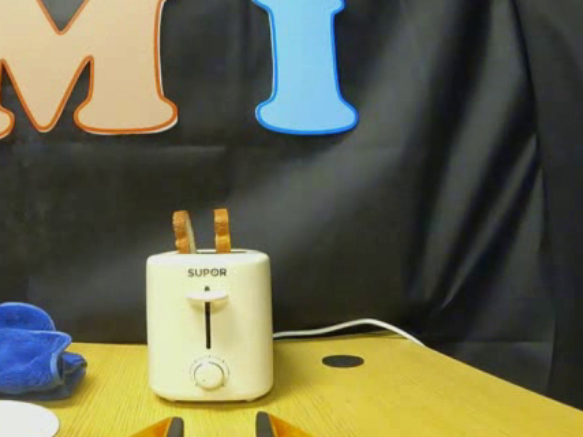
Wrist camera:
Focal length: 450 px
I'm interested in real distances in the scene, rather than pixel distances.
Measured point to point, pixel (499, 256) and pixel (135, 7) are 77.3 centimetres apart.
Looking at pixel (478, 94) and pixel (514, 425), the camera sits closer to pixel (514, 425).
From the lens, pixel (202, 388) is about 39.7 centimetres away.
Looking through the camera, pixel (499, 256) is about 73.3 centimetres away.
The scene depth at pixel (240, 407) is 40.2 centimetres.
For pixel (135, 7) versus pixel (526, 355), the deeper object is pixel (526, 355).
